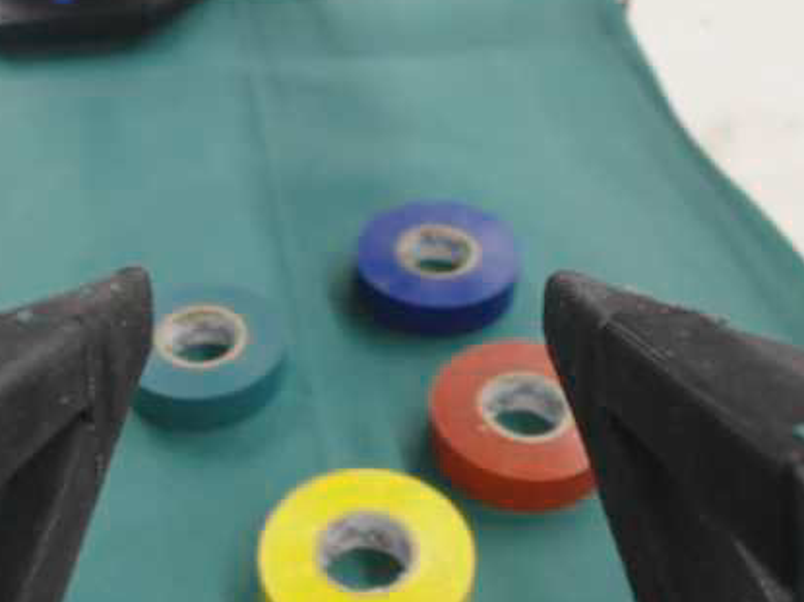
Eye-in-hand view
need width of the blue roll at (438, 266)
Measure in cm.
It measures about 7.3 centimetres.
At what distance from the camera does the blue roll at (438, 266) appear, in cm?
I'd estimate 58.5 centimetres.
